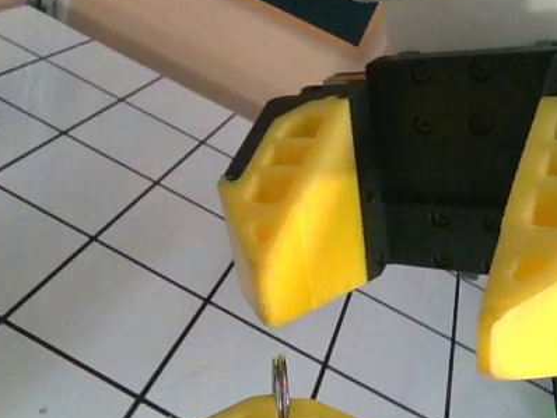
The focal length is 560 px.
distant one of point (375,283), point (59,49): point (59,49)
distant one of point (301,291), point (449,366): point (449,366)
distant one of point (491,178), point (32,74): point (32,74)
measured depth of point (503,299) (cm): 9.3
